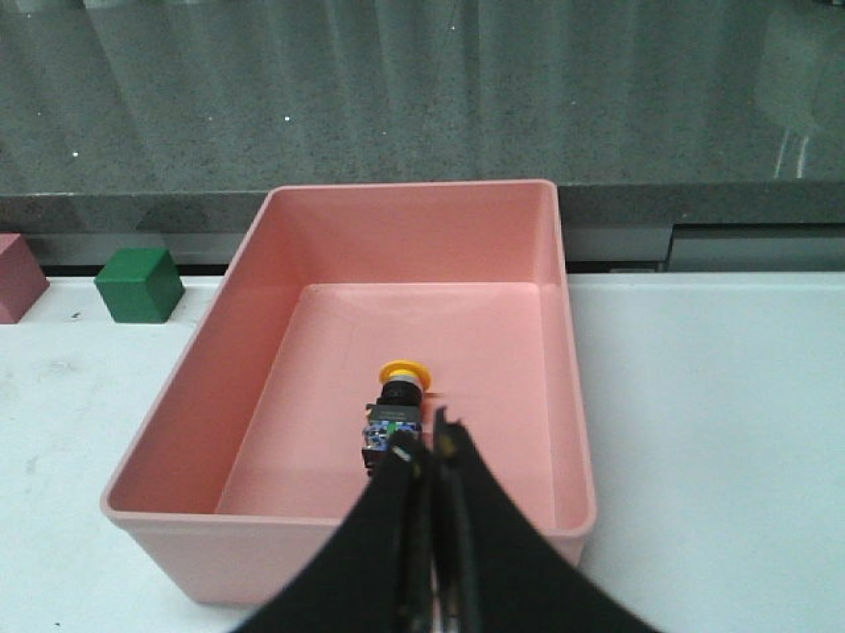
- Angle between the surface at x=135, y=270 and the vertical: 86°
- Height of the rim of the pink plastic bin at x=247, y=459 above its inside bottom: 3.9 inches
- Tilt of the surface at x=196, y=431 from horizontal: 87°
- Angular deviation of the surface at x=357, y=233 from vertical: 1°
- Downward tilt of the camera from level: 41°
